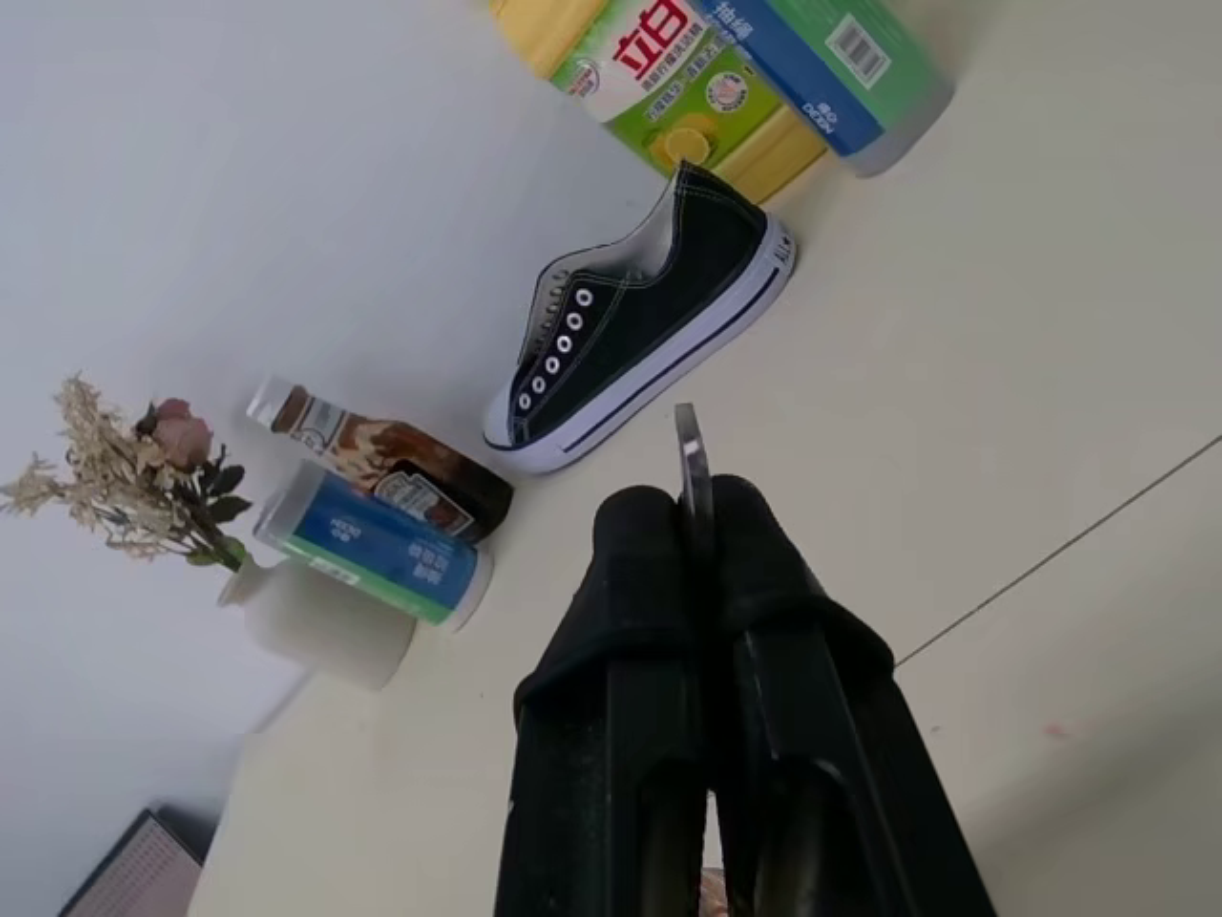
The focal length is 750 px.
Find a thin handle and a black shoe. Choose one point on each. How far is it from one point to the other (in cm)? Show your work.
Thin handle: pixel (688, 457), depth ≈ 8.6 cm
Black shoe: pixel (640, 316), depth ≈ 43.6 cm
Gap across the image ≈ 8.3 cm
Depth gap = 43.6 - 8.6 = 35.0 cm
Distance = √(gap across the image² + depth gap²) = √(8.3² + 35.0²) = 36.0 cm
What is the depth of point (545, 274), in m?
0.451
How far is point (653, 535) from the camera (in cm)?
8.1
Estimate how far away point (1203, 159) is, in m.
0.226
